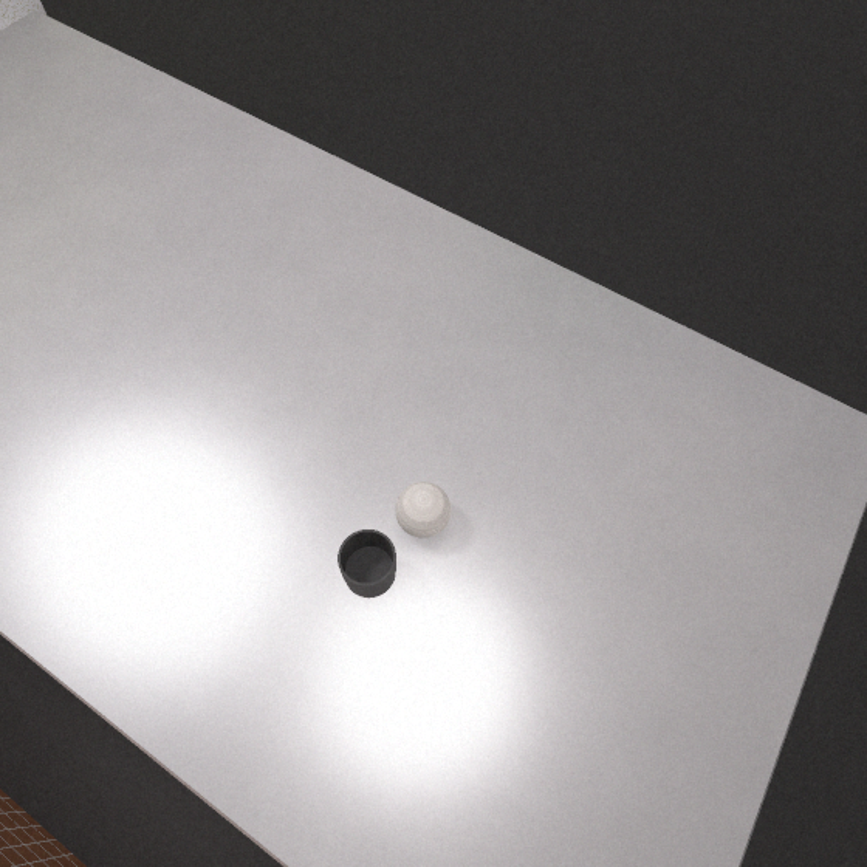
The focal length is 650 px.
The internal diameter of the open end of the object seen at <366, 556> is 0.038 m.
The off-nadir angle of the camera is 28°.
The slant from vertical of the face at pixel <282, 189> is 90°.
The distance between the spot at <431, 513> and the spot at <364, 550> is 0.062 m.
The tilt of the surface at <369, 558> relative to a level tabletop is 0°.
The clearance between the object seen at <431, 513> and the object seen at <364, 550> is 0.017 m.
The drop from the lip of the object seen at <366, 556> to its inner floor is 0.032 m.
